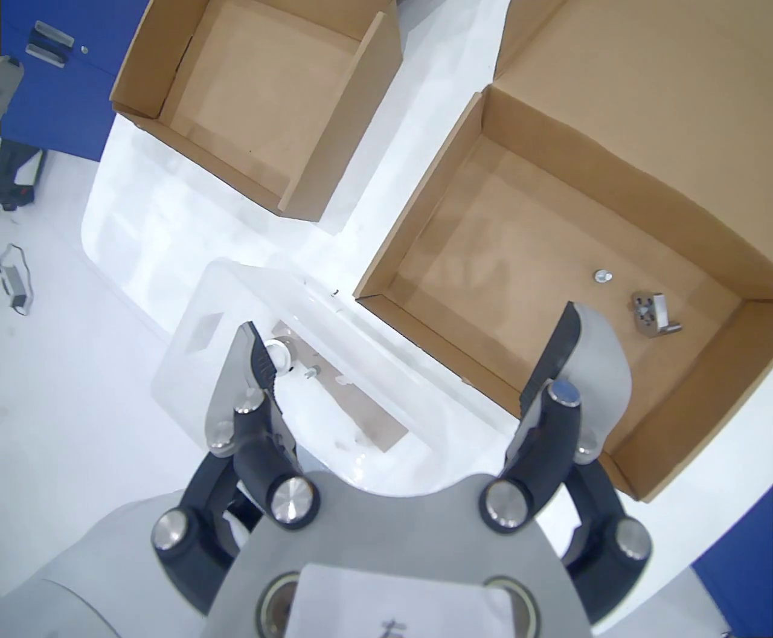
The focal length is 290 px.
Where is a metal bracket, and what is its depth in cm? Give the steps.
Pixel: (652, 313)
Endpoints: (650, 292), (660, 335)
Size in pixels = sqrt((660 - 650)^2 + (335 - 292)^2) = 44 px
Real size ≈ 4.0 cm
Distance from the camera = focal length * real size / size in pixels = 290 * 4.0 / 44 = 26.4 cm
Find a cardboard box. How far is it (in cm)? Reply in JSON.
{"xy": [513, 231], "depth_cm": 29.9}
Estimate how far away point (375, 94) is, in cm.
30.4
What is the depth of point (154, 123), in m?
0.374
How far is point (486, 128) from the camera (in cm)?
28.3
